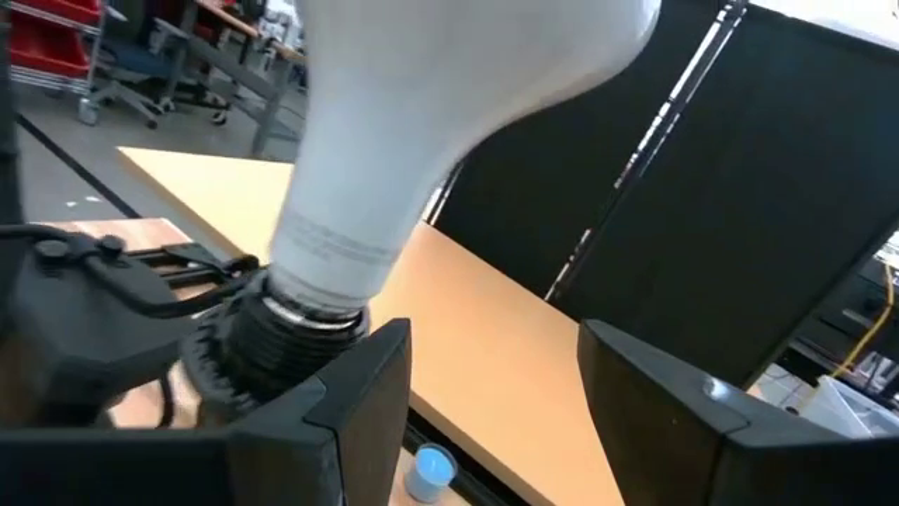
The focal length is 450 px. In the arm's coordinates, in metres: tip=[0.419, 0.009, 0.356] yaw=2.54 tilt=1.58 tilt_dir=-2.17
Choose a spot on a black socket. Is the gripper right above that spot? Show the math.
Black socket: at (267, 345)
Where the gripper would land: below the image
Error right in the image ≈ -0.051 m
Error up in the image ≈ -0.002 m
Image right, in the arm's axes = (cos(yaw), sin(yaw)) = (cos(2.54), sin(2.54)) = (-0.824, 0.566)
Image up, in the arm's axes = (-sin(yaw), cos(yaw)) = (-0.566, -0.824)
Move = error right * image right + error up * image up = -0.051 * (-0.824, 0.566) + (-0.002) * (-0.566, -0.824) = (0.043, -0.027) m
Target = tip + move = (0.419, 0.009) + (0.043, -0.027) = (0.462, -0.018) m
Distance to move = sqrt(0.043^2 + (-0.027)^2) = 0.051 m
Lined up (within 0.02 m)? 0.051 >= 0.02, so no
